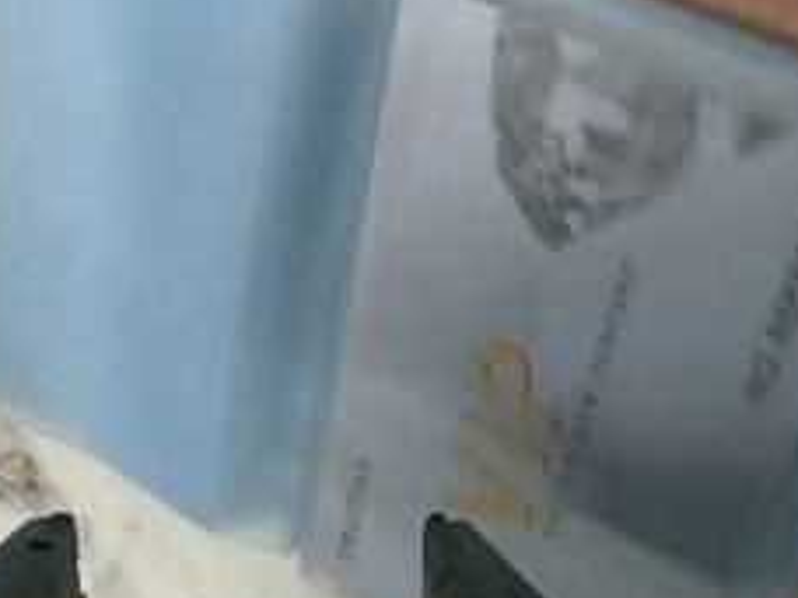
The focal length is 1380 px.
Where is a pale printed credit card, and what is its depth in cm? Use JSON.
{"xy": [614, 260], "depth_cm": 14.2}
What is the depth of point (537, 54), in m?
0.139
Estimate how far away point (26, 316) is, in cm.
20.7
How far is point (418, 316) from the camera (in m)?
0.162
